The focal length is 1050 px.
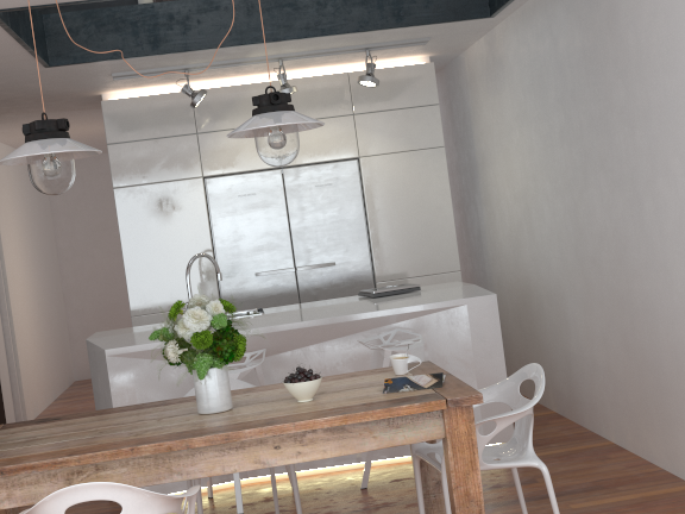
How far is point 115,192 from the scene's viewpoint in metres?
7.44

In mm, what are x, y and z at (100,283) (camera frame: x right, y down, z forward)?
(-2740, 303, 11959)

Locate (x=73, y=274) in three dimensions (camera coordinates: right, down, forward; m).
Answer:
(-3.04, 0.19, 11.92)

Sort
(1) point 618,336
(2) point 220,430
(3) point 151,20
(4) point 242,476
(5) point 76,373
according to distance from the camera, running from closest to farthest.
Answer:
1. (2) point 220,430
2. (1) point 618,336
3. (4) point 242,476
4. (3) point 151,20
5. (5) point 76,373

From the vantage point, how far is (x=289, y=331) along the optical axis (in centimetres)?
567

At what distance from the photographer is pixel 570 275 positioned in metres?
6.04

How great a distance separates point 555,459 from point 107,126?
3909 millimetres

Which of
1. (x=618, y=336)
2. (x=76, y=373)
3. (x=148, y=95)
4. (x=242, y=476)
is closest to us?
(x=618, y=336)

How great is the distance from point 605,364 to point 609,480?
33.0 inches

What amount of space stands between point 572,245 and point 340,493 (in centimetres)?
190

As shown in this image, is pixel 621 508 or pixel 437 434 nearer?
pixel 437 434

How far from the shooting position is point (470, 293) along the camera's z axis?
234 inches

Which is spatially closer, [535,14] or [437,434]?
[437,434]

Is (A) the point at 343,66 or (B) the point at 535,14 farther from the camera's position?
(A) the point at 343,66

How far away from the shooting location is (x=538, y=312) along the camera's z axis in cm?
678

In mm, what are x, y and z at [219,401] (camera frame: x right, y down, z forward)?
(-452, 531, 3877)

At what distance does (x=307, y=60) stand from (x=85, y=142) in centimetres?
403

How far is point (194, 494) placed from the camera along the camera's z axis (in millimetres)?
3282

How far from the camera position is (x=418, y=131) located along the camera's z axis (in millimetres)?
7664

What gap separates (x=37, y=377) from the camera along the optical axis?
9.82 meters

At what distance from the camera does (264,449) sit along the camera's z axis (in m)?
3.53

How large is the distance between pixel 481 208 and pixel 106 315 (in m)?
5.60

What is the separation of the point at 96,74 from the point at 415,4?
205 centimetres
